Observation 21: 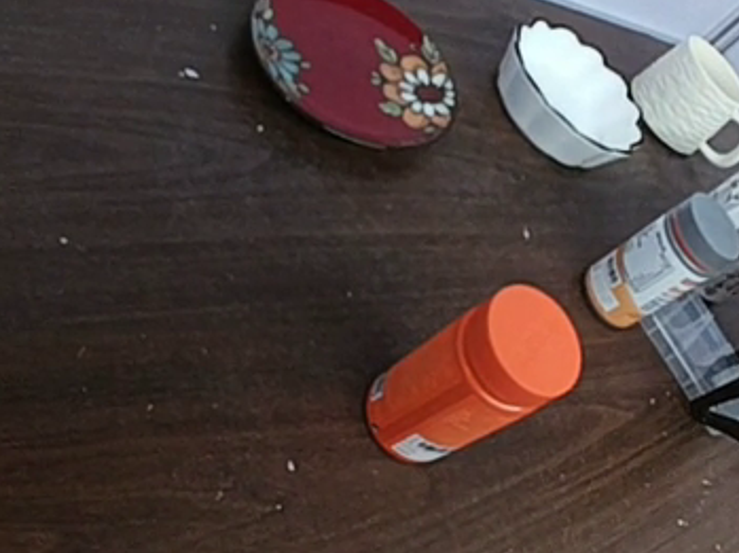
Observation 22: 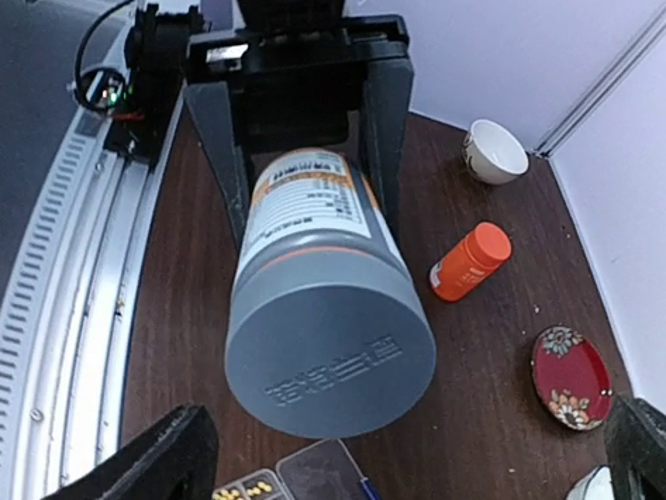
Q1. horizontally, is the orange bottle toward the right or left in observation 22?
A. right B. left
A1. A.

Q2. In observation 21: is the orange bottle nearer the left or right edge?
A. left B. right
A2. B.

